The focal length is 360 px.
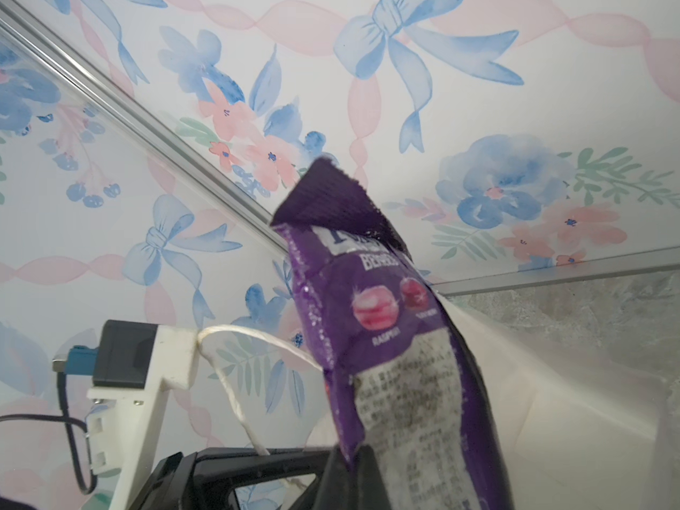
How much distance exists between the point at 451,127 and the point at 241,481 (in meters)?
0.373

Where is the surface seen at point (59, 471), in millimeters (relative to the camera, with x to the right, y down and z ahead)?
(-341, 248, 451)

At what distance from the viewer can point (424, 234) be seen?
1.853 feet

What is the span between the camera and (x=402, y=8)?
0.333m

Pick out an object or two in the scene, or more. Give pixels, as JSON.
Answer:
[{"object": "white cord handle", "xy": [237, 408]}]

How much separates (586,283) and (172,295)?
59.0 cm

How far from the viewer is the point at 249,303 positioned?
2.156ft

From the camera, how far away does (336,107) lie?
44.5 cm

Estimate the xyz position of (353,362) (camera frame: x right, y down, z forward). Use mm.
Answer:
(3, 26, 91)

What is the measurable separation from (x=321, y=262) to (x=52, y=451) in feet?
1.770

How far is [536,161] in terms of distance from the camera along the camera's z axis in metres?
0.397

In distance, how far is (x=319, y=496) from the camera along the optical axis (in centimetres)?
7.1

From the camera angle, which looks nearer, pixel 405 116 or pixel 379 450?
pixel 379 450

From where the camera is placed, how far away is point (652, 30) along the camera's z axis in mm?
275

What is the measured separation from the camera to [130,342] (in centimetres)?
18.9

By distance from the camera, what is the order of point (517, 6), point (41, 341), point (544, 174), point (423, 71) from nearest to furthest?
point (517, 6)
point (423, 71)
point (544, 174)
point (41, 341)

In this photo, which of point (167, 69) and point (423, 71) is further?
point (167, 69)

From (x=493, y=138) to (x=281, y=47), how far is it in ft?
0.839
